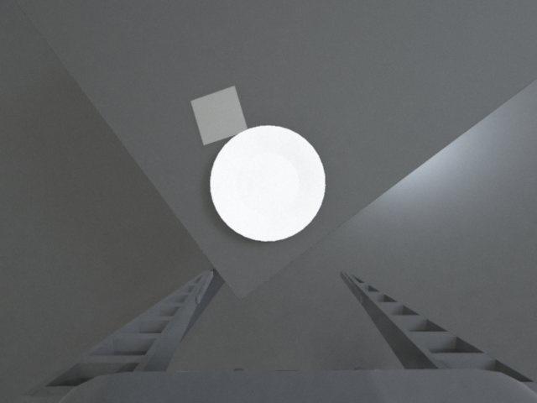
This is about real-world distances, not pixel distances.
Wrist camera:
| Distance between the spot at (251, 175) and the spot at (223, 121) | 12.8 cm |
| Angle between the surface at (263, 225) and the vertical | 66 deg |
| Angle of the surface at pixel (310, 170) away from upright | 64 deg |
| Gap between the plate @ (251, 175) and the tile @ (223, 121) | 2.2 cm |
